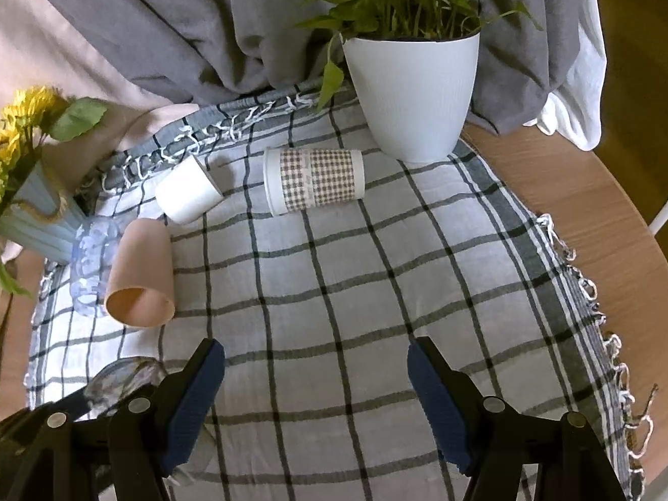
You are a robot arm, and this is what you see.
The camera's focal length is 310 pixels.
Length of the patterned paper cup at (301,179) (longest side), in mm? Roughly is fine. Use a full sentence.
From one end to the other, the patterned paper cup at (301,179) is roughly 92 mm.
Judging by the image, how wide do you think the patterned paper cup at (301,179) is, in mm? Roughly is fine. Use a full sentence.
To fit around the patterned paper cup at (301,179), the fingers should spread 56 mm.
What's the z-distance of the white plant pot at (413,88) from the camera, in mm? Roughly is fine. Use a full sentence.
The camera's distance to the white plant pot at (413,88) comes out to 235 mm.
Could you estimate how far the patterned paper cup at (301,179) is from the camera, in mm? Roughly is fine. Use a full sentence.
The patterned paper cup at (301,179) sits 278 mm from the camera.
